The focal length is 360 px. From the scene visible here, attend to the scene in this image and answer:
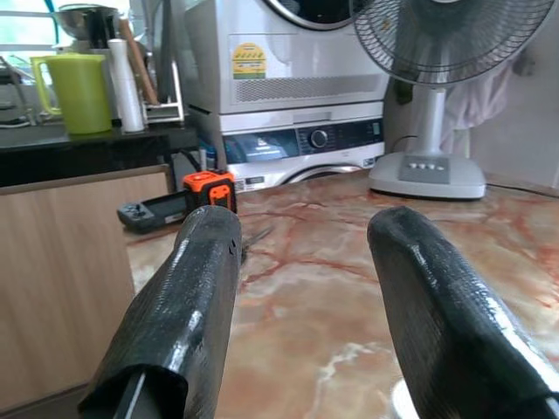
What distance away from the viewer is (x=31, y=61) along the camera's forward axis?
953mm

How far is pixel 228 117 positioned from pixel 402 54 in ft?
1.287

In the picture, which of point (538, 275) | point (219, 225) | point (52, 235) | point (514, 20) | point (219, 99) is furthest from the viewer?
point (52, 235)

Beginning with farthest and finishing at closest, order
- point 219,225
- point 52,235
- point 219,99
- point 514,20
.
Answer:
point 52,235 → point 219,99 → point 514,20 → point 219,225

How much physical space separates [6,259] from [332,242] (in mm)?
876

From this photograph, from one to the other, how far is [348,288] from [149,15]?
0.859 metres

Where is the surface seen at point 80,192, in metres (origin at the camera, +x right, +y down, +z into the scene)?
(-0.532, -0.045, 0.932)

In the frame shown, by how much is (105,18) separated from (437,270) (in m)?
1.160

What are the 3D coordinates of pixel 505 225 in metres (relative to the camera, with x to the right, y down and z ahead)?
(0.361, 0.026, 0.575)

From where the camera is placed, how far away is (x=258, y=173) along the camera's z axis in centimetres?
88.0

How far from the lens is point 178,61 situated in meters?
0.947

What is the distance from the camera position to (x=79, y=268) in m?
0.986

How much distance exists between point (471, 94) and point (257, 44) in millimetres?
514

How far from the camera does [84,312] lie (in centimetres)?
102.8

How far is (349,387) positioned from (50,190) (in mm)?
910

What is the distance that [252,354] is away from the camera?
13.59 inches

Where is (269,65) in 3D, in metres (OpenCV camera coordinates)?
(-0.030, -0.327, 0.801)

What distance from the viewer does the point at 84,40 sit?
993 mm

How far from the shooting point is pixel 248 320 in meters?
0.390

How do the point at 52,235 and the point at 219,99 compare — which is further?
the point at 52,235

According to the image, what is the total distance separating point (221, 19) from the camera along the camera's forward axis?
728 mm

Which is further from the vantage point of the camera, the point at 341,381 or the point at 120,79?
the point at 120,79

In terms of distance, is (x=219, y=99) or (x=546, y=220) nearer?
(x=546, y=220)
